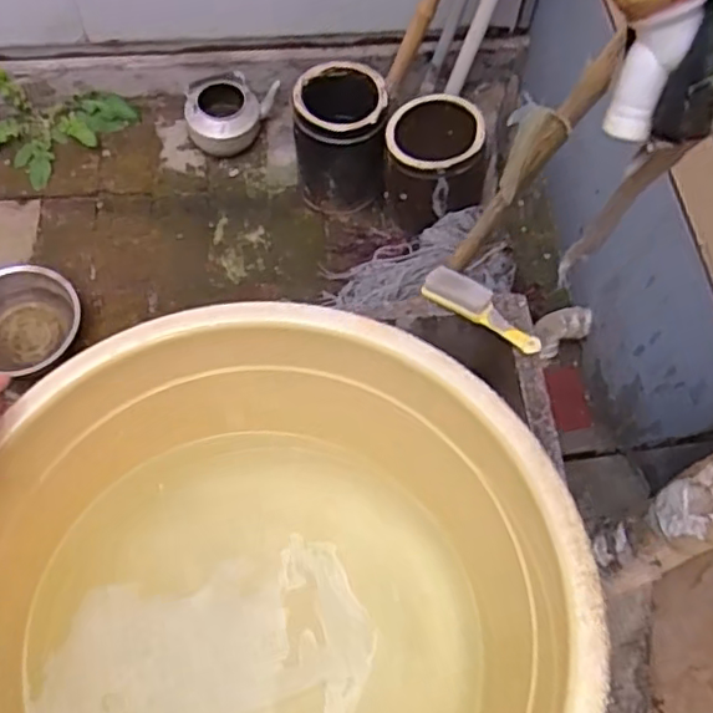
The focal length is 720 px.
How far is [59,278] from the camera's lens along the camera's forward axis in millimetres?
1360

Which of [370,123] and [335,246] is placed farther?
[335,246]

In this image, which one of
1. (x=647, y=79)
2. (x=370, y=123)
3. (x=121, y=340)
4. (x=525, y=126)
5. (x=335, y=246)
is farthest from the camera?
(x=335, y=246)

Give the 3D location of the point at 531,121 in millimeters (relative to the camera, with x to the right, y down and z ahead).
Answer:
(199, -269, 886)

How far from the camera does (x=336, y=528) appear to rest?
782 mm

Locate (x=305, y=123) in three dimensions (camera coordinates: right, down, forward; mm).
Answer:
(-97, -422, 1356)

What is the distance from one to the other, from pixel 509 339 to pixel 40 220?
108.4 cm

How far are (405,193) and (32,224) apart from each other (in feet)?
2.571

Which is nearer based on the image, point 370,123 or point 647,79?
point 647,79

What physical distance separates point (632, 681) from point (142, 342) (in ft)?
2.851

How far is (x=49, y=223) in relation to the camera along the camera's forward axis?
1.498 m

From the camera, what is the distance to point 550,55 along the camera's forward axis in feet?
5.328

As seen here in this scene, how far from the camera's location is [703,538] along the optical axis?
836 millimetres

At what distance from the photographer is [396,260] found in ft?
4.571

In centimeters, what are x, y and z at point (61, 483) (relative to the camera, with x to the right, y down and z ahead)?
(-27.8, 12.0, 65.4)

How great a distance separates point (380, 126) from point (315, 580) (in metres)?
0.917

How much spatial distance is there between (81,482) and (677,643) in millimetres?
809

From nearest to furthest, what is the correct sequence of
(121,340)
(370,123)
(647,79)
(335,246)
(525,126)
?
(647,79) < (121,340) < (525,126) < (370,123) < (335,246)

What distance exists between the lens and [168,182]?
1.563 meters

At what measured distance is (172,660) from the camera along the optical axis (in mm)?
642

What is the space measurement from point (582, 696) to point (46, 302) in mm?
1202

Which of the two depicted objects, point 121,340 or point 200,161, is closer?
point 121,340

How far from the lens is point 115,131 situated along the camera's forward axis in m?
1.635
